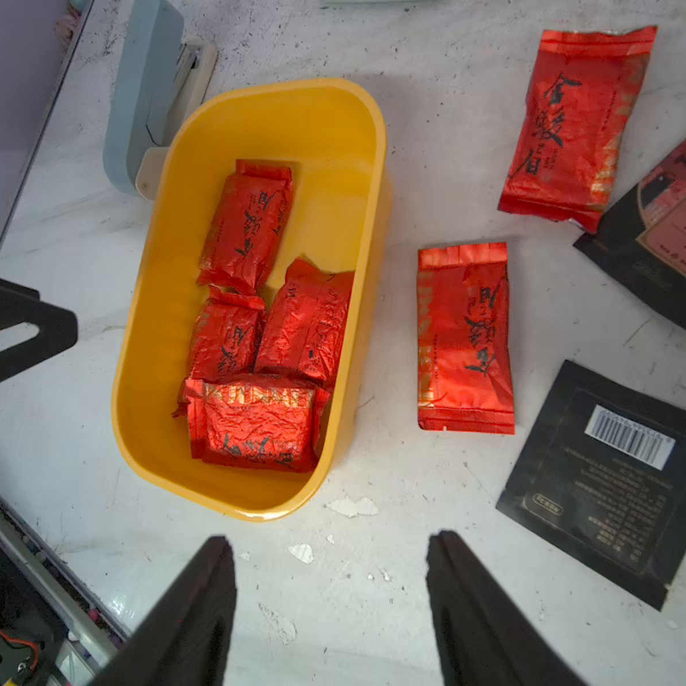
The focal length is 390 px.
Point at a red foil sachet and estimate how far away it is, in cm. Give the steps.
Position in the image: (466, 387)
Endpoints: (461, 245), (466, 430)
Span in the image = sqrt((466 - 461)^2 + (430 - 245)^2) = 185 px
Real span: about 10.5 cm
Depth = focal length * real span / span in the image = 390 * 10.5 / 185 = 22.1 cm
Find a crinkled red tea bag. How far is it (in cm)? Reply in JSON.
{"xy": [256, 196], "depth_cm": 28.9}
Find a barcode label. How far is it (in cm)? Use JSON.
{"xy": [618, 432], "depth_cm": 20.1}
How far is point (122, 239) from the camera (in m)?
0.379
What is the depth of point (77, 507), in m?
0.346
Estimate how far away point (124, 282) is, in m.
0.368
